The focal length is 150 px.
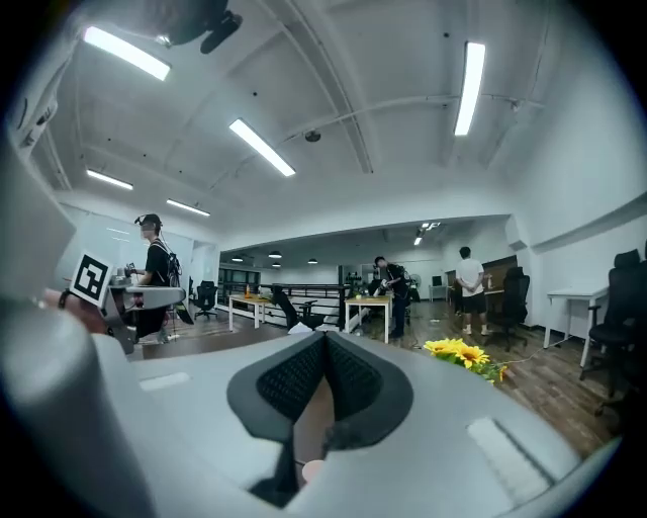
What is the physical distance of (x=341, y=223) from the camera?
3171 mm

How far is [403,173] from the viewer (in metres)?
2.660

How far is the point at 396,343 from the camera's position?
90.30 inches

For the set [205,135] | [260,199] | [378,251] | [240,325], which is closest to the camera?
[205,135]

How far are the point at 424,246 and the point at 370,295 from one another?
3096 mm

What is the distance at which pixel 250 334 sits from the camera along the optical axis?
2.795ft

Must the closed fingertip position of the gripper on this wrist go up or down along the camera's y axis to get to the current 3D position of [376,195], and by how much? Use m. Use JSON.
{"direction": "up", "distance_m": 1.288}

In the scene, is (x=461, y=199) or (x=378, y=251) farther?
(x=378, y=251)

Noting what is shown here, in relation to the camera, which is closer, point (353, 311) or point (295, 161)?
point (295, 161)

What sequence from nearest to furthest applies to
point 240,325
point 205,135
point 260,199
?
point 205,135 < point 240,325 < point 260,199

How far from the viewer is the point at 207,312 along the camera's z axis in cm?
374.1

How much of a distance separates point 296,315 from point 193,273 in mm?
4808

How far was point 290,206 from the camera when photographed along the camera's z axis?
3.840 m

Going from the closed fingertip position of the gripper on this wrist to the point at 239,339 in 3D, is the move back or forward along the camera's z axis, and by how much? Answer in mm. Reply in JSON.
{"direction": "forward", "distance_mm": 635}

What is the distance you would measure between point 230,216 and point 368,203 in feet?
15.843

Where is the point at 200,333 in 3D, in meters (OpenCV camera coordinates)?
(-2.496, 1.543, 2.349)

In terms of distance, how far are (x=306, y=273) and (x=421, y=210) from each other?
433.4cm

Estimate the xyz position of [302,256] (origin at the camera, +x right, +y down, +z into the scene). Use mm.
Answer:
(-866, 0, 5823)

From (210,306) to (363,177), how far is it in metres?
5.176

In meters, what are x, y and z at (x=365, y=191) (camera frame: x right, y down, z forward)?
(0.848, -1.363, 2.998)

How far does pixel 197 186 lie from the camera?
131.80 inches

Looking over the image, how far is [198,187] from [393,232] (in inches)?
253.36

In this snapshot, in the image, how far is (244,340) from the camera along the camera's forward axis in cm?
74.1

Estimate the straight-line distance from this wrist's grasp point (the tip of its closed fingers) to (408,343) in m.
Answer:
2.945

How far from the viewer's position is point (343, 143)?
7.908 feet

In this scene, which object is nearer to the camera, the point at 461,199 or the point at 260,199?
the point at 461,199

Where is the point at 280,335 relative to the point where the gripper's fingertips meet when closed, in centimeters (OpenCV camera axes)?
(-27.9, 45.3, 78.3)
